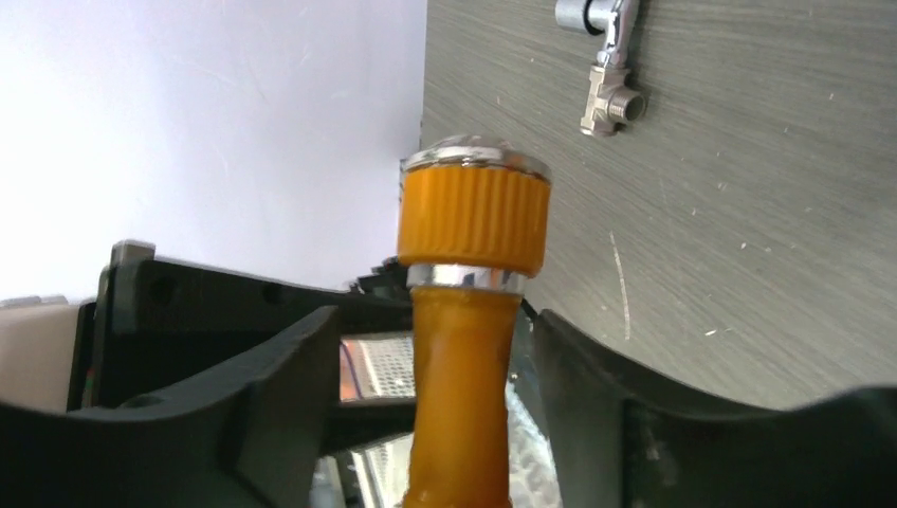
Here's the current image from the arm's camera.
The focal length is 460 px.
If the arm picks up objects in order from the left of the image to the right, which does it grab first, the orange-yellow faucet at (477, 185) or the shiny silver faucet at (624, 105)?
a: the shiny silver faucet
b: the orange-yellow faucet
b
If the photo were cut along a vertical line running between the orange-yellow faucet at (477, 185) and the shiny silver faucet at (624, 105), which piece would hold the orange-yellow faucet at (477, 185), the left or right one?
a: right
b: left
b
